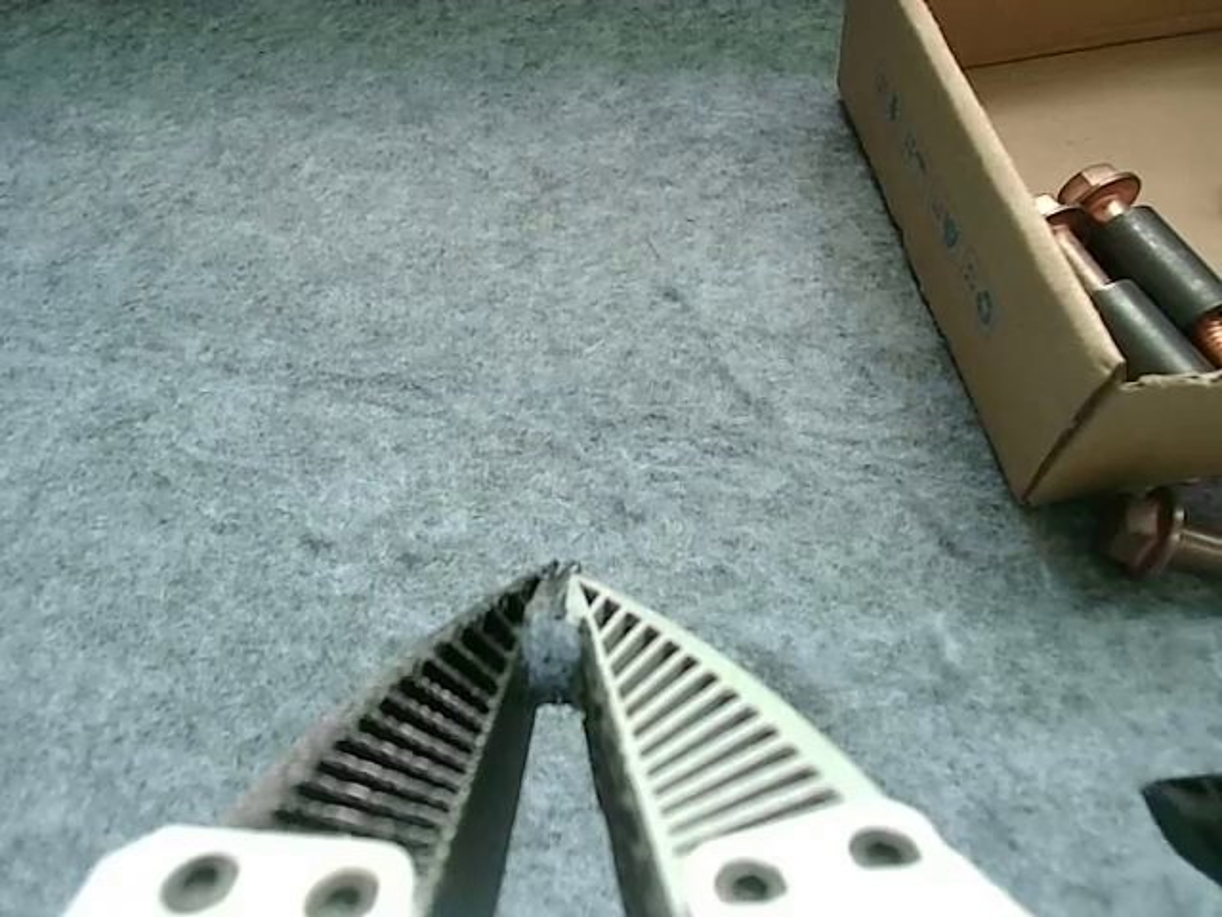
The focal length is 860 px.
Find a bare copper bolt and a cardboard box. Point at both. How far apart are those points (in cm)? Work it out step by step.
Bare copper bolt: at (1148, 535), depth ≈ 17.3 cm
Cardboard box: at (1012, 115), depth ≈ 25.7 cm
Difference in the image plane ≈ 11.8 cm
Depth difference = 25.7 - 17.3 = 8.4 cm
Distance = √(difference in the image plane² + depth difference²) = √(11.8² + 8.4²) = 14.5 cm
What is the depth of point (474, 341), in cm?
23.6
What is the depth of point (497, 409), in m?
0.223
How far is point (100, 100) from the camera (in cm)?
31.1
